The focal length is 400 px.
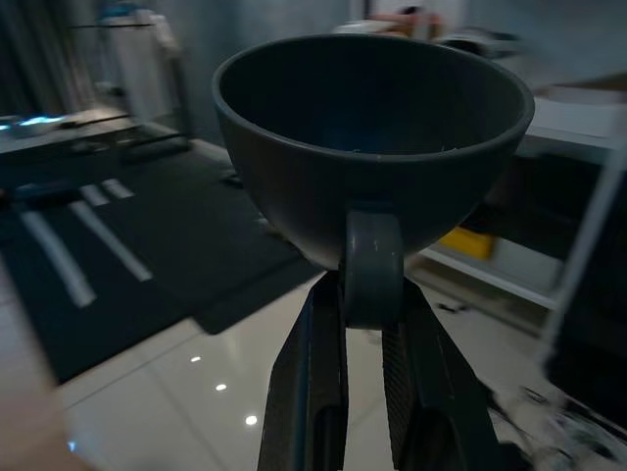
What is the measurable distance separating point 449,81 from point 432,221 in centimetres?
6.7

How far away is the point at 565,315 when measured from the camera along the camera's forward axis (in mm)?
936

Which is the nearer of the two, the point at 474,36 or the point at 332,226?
the point at 332,226

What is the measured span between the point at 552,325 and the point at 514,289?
0.118 metres

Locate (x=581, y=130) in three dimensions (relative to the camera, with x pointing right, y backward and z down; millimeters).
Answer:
(564, -834, -215)

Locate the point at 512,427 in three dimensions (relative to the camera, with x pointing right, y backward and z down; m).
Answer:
(0.449, -0.896, 0.443)

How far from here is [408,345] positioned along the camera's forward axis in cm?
7.9

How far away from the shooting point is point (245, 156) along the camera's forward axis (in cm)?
9.4

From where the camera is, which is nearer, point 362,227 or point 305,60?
point 362,227

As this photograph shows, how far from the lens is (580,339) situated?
0.895 meters

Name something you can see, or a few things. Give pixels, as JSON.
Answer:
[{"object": "bowl", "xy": [372, 147]}]

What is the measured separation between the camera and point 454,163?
0.082 meters

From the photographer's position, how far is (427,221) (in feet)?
0.308

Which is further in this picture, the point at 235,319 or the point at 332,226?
the point at 235,319

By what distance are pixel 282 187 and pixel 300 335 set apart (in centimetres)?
3.3

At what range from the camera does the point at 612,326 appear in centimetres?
84.6

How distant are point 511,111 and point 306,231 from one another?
0.067 meters

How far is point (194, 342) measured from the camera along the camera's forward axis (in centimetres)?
112.0
